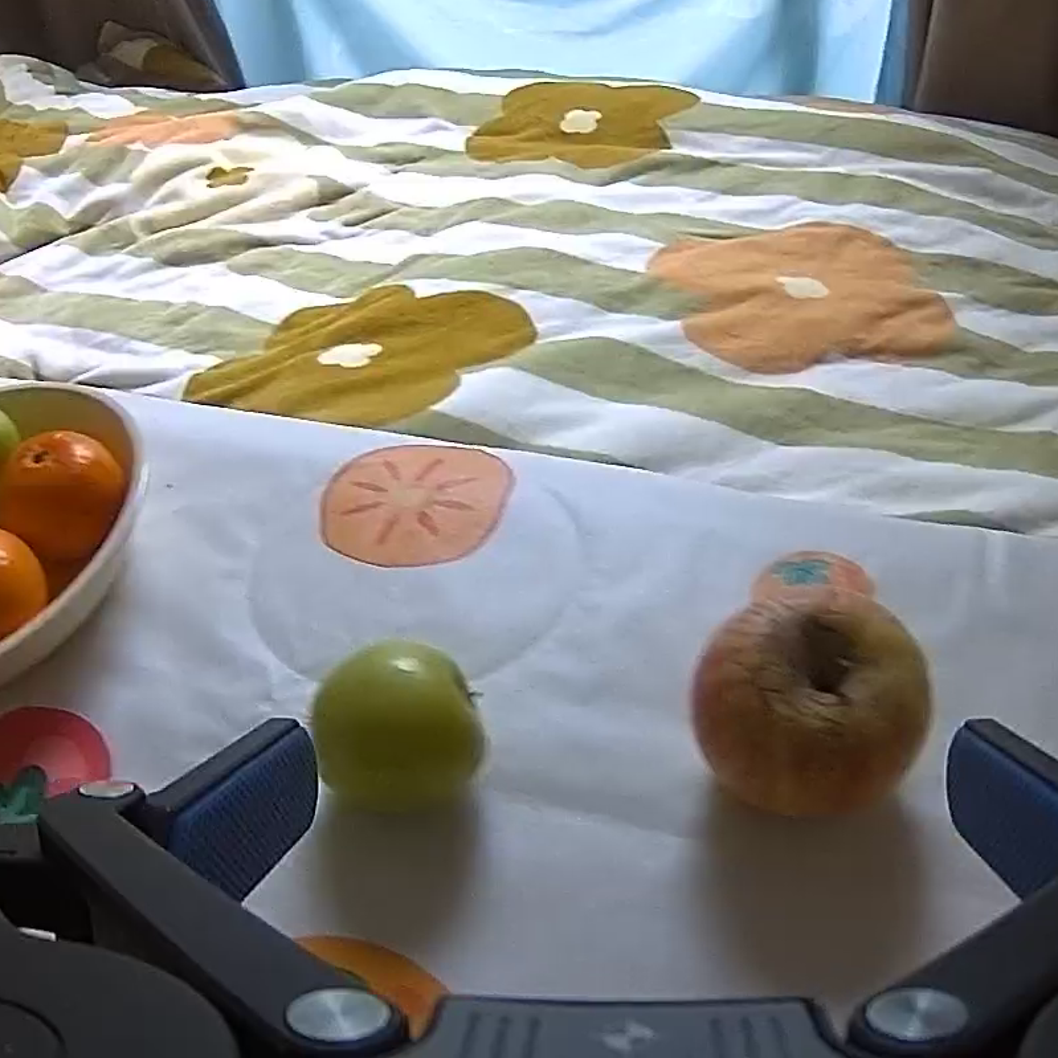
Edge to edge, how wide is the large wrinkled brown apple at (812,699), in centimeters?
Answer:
Around 7 cm across.
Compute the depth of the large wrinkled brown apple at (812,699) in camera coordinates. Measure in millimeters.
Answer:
272 mm, roughly.
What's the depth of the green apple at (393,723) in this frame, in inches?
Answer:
The green apple at (393,723) sits about 11 in away.
